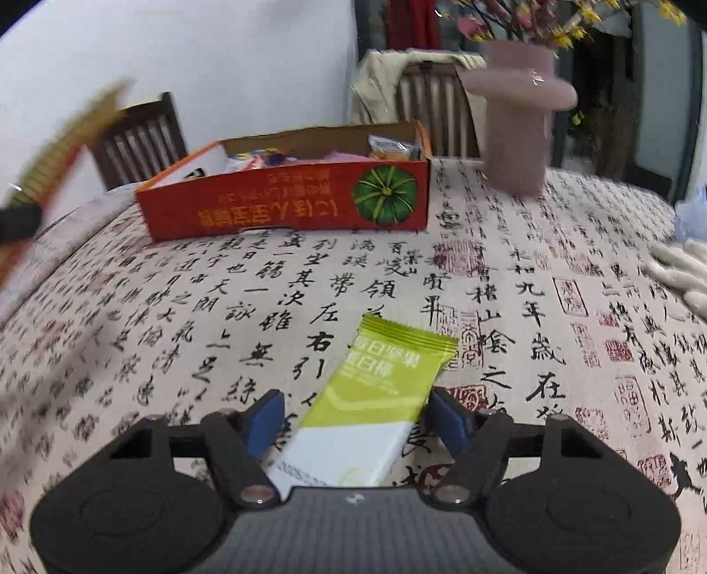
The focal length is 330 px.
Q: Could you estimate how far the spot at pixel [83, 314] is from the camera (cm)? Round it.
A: 25 centimetres
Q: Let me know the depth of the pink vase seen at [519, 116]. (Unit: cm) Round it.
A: 32 centimetres
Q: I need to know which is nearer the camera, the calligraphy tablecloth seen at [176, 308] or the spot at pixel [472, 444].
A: The spot at pixel [472, 444]
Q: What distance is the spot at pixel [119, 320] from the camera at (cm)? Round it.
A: 24 centimetres
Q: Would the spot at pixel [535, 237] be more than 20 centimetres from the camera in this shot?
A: Yes
